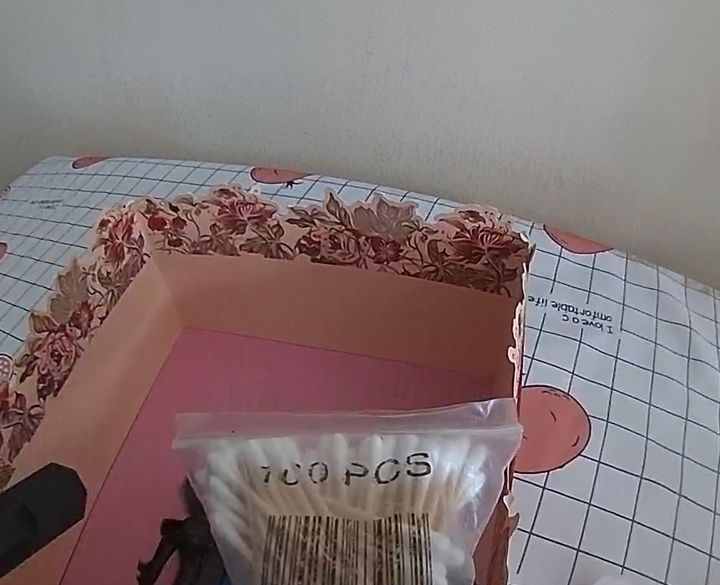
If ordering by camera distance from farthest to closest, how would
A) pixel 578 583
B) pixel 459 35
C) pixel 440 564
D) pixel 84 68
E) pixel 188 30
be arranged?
pixel 84 68, pixel 188 30, pixel 459 35, pixel 578 583, pixel 440 564

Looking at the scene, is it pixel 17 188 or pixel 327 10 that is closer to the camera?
pixel 327 10

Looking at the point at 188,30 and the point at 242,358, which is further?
the point at 188,30

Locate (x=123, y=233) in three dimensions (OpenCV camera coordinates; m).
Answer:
(-0.137, -0.041, 0.280)

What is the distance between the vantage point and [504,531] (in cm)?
13.4

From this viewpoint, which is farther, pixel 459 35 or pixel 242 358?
pixel 459 35

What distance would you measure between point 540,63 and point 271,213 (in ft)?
0.948

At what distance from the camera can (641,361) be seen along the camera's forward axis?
1.068 ft

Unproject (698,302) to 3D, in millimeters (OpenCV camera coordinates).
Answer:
(286, -10, 369)

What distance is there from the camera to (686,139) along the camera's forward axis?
0.374 metres

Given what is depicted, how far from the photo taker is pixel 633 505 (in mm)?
249

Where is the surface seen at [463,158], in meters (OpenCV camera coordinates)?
(0.102, -0.136, 0.494)

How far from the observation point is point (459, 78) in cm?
44.2

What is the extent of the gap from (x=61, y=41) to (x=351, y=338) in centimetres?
62.2

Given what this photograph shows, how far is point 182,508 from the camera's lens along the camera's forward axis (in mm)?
257

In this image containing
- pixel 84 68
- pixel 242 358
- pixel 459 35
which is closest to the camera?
pixel 242 358

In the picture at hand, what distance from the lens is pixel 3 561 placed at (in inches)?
3.54

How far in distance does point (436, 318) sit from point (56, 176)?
0.572m

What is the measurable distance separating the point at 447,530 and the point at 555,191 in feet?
1.446

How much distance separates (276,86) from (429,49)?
175mm

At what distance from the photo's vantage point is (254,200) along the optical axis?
0.271 meters

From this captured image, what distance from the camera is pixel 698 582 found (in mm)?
210

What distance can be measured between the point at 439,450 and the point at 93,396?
236 mm
